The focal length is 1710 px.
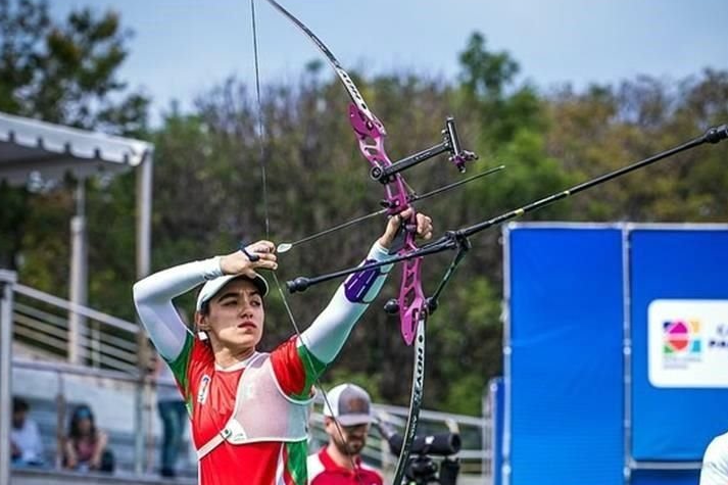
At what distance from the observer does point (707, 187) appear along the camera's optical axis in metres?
33.2

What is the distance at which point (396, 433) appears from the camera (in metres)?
8.78

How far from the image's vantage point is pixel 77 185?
28.4 m

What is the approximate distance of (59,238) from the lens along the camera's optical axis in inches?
1101

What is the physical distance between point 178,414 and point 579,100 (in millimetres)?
23944

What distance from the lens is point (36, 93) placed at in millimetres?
29365

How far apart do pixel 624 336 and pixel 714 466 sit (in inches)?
155

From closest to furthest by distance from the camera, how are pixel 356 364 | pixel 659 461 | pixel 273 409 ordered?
pixel 273 409 → pixel 659 461 → pixel 356 364

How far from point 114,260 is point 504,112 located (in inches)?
360

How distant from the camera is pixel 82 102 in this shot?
29.6 metres

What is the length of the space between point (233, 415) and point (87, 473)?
9.59 meters

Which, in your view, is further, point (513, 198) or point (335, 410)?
point (513, 198)

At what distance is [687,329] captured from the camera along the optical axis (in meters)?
10.2

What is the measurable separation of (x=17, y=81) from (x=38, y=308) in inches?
252

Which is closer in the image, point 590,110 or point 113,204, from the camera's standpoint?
point 113,204

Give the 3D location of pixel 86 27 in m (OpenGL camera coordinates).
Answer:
(-4.86, 3.77, -29.85)

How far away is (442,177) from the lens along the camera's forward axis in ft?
90.1

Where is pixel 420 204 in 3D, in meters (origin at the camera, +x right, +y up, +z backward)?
(0.84, 0.57, -25.64)

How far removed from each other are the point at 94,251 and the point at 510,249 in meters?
18.6

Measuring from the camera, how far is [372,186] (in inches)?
1043

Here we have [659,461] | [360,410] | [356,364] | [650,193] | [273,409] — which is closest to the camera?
[273,409]

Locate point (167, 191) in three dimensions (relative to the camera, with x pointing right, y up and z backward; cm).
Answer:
(-330, 86, -2873)

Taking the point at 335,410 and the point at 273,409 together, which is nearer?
the point at 273,409
